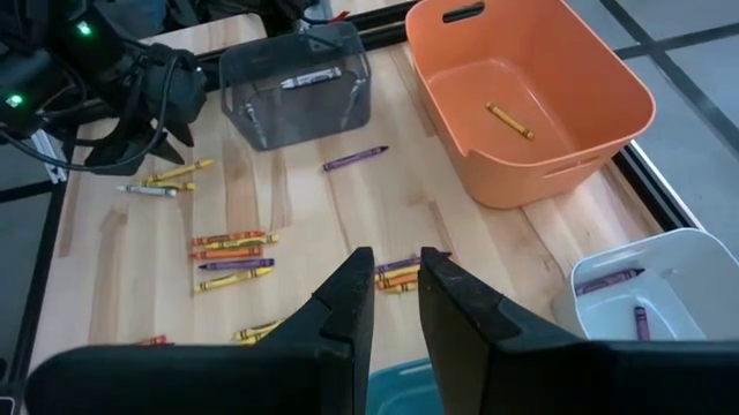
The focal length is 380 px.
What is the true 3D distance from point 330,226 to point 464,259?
16.3 cm.
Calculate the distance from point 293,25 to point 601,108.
42.1 cm.
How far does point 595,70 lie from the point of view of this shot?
41.6 cm.
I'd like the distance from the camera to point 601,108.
42.0 cm.
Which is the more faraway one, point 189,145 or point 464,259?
Point 189,145.
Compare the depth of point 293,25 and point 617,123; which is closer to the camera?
Point 617,123.
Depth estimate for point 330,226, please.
46.1 cm.
